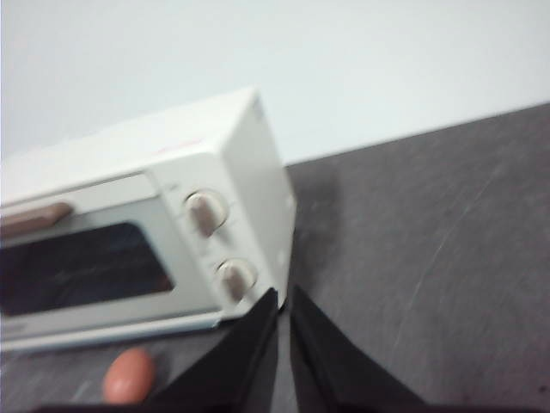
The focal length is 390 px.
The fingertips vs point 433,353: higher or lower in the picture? Higher.
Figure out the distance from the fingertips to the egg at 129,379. 11.8in.
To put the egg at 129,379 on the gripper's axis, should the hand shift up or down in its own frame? Down.
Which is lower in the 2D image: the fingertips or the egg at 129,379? The egg at 129,379.
